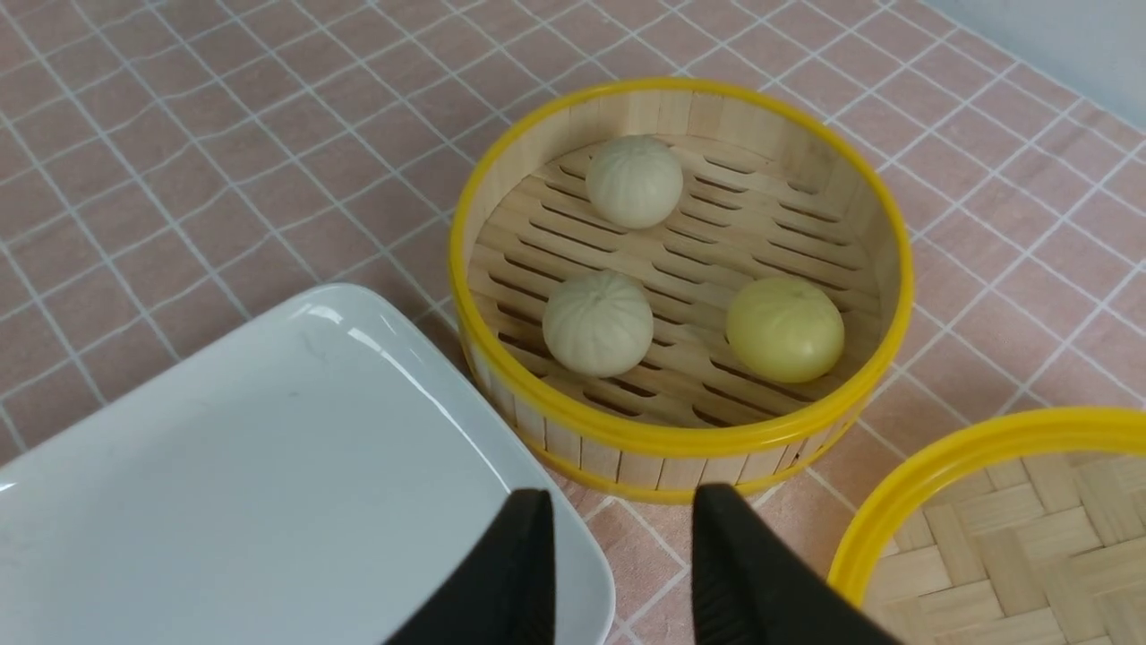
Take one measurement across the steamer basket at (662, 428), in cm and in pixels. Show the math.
True size ≈ 21.8 cm
Opposite edges: (459, 323), (908, 250)
Size in the image = √((908 - 459)² + (323 - 250)²) = 455 px
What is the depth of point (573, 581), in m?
0.35
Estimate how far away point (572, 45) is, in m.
0.58
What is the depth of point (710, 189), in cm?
46.8
